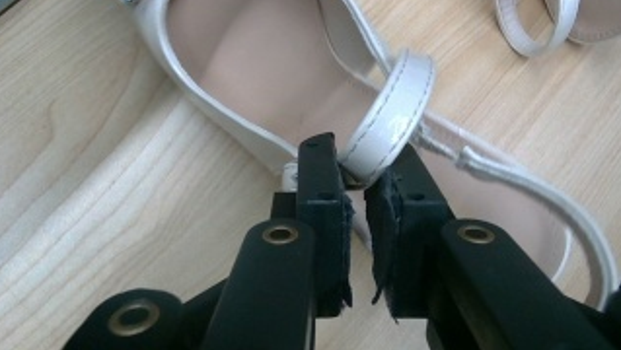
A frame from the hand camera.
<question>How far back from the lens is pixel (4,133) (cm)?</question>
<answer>The depth is 19.0 centimetres.</answer>
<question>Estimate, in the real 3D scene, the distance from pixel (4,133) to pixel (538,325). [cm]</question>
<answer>It's about 21.7 centimetres.</answer>
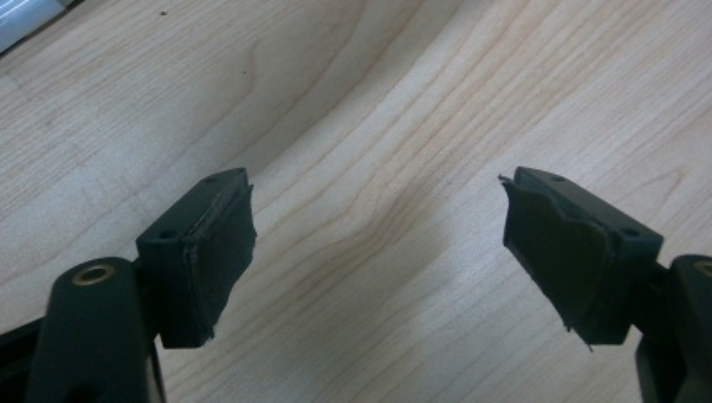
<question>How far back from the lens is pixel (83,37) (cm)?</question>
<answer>The depth is 12.4 centimetres.</answer>
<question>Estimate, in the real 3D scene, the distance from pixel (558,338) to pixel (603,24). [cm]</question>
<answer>It's about 12.0 centimetres.</answer>
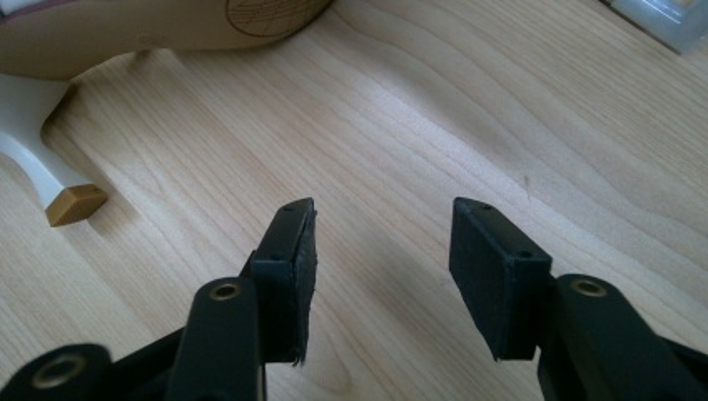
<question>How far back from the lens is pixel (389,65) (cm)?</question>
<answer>The depth is 15.4 centimetres.</answer>
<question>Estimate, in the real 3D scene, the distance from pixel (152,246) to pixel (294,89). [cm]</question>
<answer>It's about 8.6 centimetres.</answer>
